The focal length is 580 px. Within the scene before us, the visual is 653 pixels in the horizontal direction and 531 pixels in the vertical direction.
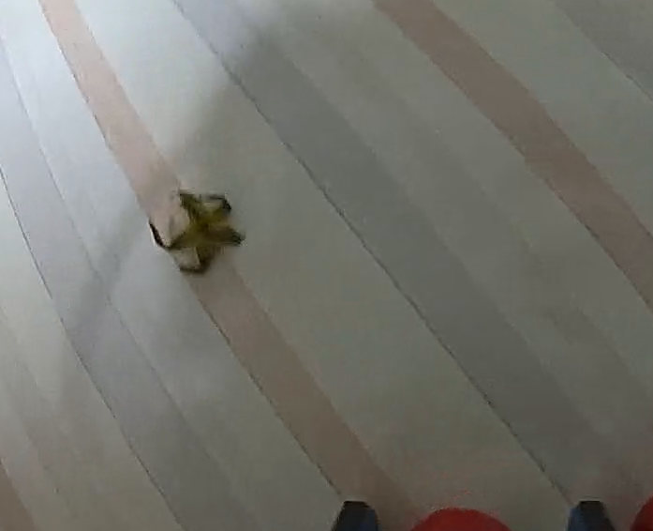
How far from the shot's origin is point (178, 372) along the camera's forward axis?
5.49 inches

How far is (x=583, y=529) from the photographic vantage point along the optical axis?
0.09m

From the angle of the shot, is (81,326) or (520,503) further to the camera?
(81,326)

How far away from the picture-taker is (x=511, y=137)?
13.6 cm

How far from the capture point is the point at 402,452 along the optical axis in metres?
0.12

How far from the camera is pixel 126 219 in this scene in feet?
0.50

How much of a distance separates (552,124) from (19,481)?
0.18m

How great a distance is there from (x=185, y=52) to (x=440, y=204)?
0.09 m

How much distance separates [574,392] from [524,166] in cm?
5.6

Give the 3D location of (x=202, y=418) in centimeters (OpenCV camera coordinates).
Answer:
(-3.1, 3.6, 13.5)

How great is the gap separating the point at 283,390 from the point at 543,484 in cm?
6.4

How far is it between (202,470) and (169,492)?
0.01m

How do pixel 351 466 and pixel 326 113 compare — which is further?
pixel 326 113

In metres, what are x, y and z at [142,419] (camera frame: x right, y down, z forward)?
(-0.049, 0.037, 0.139)

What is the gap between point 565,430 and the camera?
116 mm

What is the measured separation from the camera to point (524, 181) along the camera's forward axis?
133 mm

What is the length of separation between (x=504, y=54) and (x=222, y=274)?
0.304 ft

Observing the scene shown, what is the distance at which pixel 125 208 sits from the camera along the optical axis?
154 mm

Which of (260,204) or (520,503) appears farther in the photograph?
(260,204)

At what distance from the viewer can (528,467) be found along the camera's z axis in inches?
4.58

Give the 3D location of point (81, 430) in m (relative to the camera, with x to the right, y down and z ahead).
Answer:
(-0.069, 0.041, 0.142)
